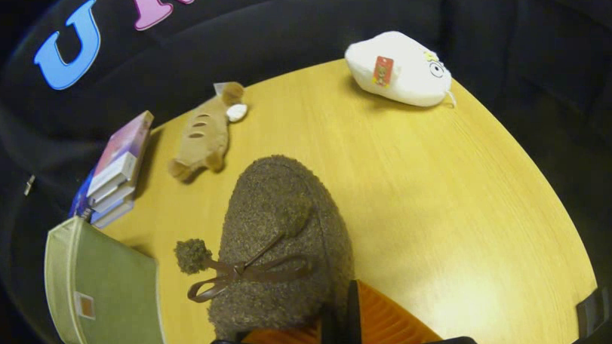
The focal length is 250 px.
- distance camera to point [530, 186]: 23.7 cm
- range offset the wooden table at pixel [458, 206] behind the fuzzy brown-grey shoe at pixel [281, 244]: 13.8 cm
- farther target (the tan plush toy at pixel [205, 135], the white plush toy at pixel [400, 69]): the tan plush toy
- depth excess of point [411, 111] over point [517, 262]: 22.1 cm
